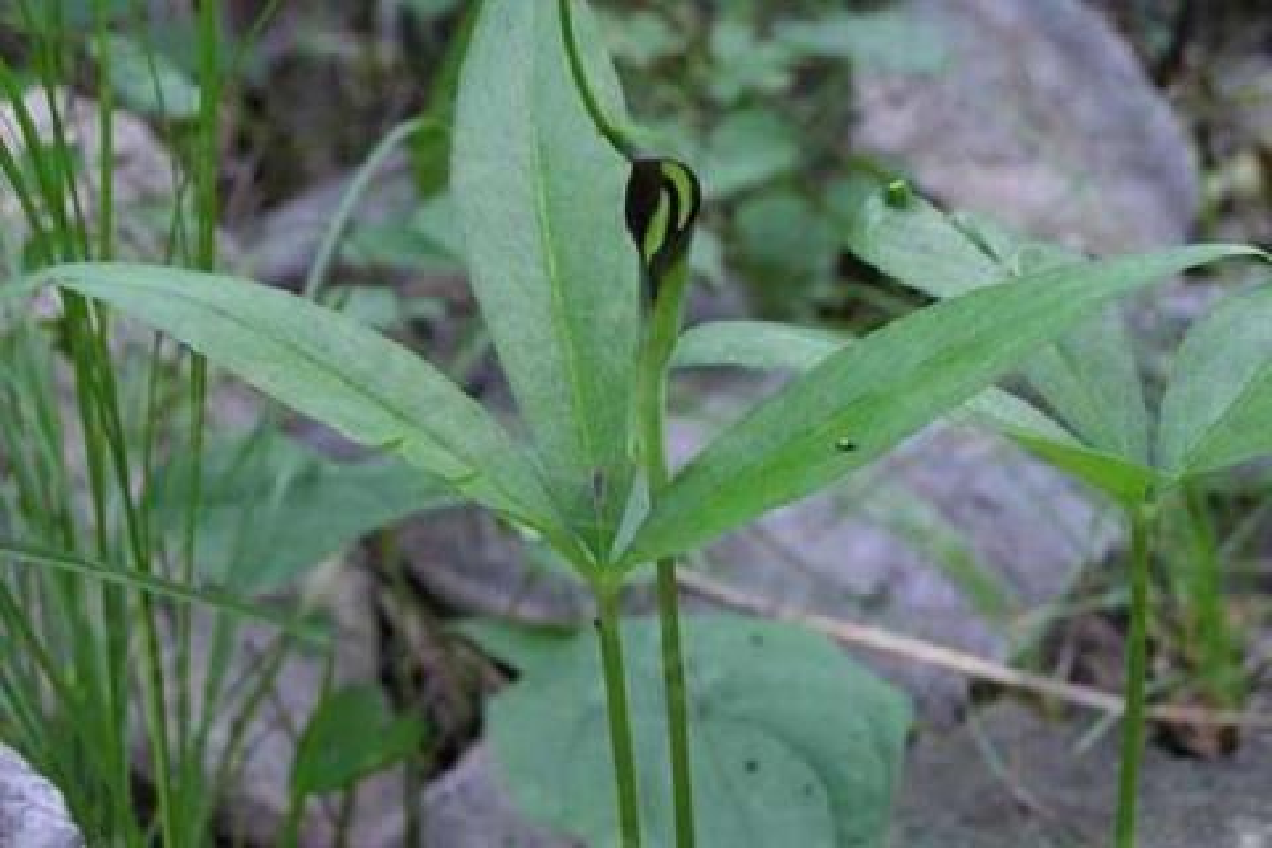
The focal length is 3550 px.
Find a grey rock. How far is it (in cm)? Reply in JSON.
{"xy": [841, 549], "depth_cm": 99.9}
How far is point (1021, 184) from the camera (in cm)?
129.1
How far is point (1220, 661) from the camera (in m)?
0.88
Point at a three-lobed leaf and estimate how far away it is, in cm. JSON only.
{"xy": [883, 396], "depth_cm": 62.0}
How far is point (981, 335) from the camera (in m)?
0.61
